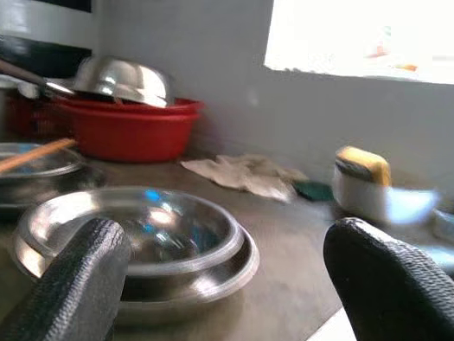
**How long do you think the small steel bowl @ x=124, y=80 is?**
I'd say 0.180 metres.

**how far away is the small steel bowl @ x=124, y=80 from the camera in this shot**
About 0.642 metres from the camera.

